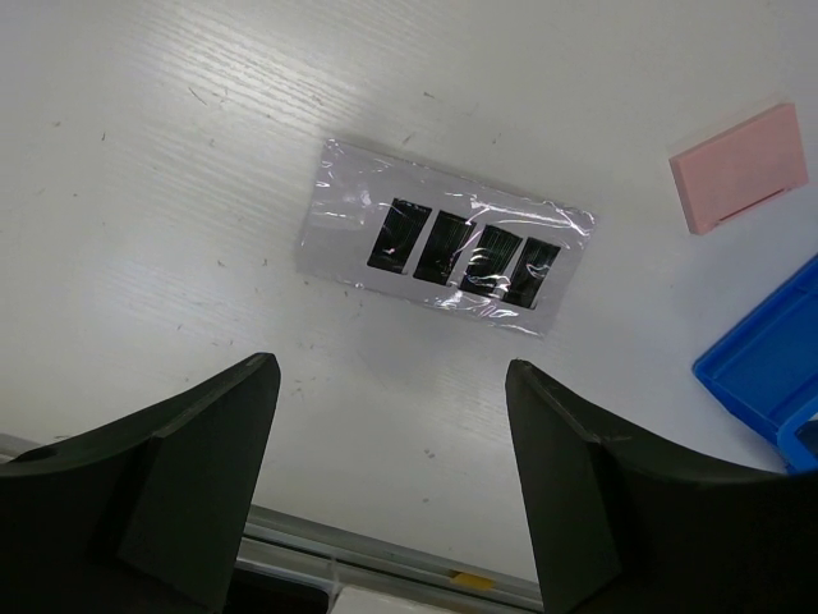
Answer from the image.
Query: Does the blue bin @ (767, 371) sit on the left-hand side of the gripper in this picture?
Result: no
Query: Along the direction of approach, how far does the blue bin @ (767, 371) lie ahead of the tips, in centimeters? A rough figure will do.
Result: 9 cm
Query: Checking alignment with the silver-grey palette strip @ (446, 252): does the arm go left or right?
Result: right
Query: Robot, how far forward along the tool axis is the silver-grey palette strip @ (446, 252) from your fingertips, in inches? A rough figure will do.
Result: 6 in
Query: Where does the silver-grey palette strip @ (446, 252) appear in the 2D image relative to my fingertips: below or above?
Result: above
